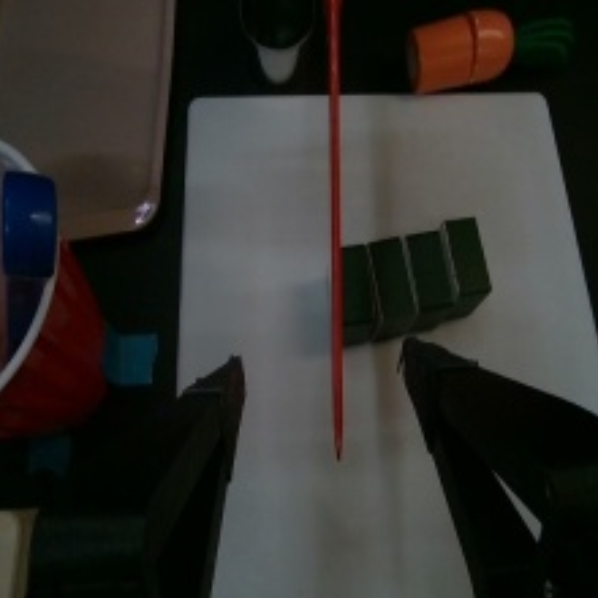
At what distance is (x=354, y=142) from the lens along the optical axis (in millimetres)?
347

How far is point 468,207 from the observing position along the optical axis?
1.088ft

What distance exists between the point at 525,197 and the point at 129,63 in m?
0.345

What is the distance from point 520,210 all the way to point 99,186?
33.4cm

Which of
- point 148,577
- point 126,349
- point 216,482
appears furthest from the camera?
point 126,349

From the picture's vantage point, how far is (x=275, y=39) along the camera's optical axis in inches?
14.47

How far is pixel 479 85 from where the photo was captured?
0.364 metres

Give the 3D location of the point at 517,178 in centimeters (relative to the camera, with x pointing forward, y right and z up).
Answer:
(33.7, 18.1, 7.5)

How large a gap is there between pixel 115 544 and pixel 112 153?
318mm

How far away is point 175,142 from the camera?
35.1cm

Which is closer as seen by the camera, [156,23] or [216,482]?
[216,482]

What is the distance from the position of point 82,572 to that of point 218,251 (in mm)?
263

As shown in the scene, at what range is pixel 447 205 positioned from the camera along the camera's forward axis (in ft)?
1.091

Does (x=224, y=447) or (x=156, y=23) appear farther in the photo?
(x=156, y=23)

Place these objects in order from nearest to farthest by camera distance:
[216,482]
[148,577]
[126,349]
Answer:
[148,577] < [216,482] < [126,349]

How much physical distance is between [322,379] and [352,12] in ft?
0.895

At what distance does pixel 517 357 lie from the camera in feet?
0.966

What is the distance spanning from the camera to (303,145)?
34.9 cm

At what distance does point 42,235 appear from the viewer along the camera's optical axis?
0.495 feet

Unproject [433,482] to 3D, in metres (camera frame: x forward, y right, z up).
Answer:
(0.273, 0.089, -0.091)

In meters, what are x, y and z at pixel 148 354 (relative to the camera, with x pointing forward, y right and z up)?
(0.298, -0.105, -0.029)

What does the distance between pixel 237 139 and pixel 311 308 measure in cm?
12.8
